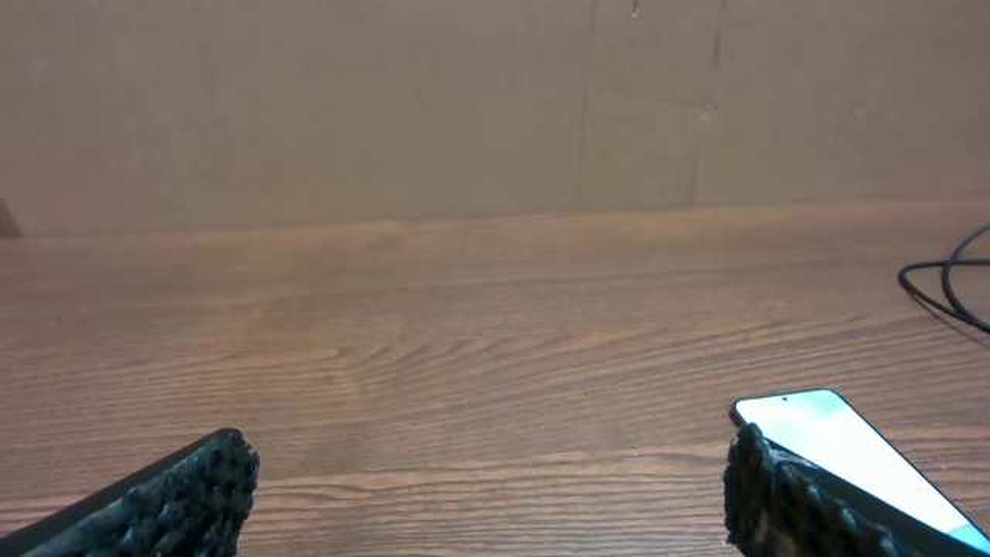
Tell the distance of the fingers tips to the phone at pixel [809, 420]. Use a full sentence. The separation between the fingertips and the phone at pixel [809, 420] measures 11.9 inches.
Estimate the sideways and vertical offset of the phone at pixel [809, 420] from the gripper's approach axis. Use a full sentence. In the end effector's frame, pointing the fingers straight at the phone at pixel [809, 420] calls for a shift of 7.8 inches to the right and 5.8 inches down.
